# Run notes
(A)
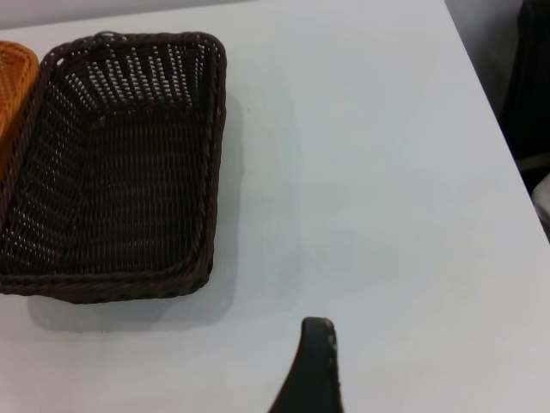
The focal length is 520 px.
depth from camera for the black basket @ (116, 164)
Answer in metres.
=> I'd say 0.597 m.
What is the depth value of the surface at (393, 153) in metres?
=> Somewhere near 0.586 m.
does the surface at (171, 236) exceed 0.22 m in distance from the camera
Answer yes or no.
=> yes
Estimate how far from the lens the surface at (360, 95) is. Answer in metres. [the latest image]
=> The surface at (360, 95) sits about 0.631 m away.
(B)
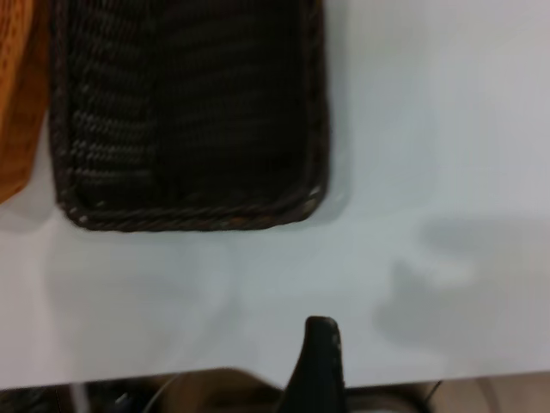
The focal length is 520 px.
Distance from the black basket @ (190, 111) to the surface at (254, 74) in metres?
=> Close to 0.065 m.
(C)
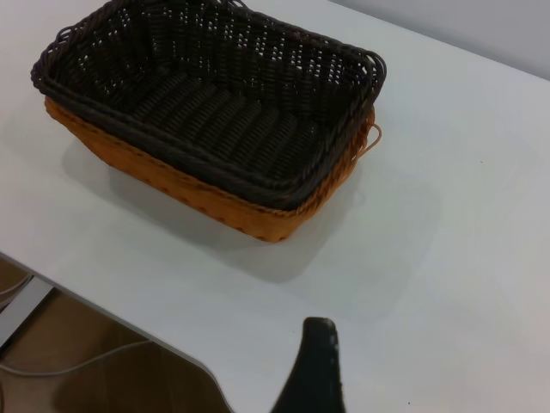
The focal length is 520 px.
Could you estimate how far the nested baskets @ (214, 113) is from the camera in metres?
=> About 0.618 m.
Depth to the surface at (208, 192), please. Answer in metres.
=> 0.491 m from the camera.
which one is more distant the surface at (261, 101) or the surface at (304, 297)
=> It's the surface at (261, 101).
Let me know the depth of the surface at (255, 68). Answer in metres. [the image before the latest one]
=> Depth: 0.456 m.
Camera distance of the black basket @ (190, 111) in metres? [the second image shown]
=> Around 0.467 m.
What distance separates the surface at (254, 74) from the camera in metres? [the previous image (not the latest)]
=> 0.456 m from the camera.
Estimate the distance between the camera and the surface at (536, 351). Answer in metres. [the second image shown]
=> Approximately 0.396 m.
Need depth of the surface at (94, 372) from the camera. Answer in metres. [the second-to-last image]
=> It's roughly 0.481 m from the lens.
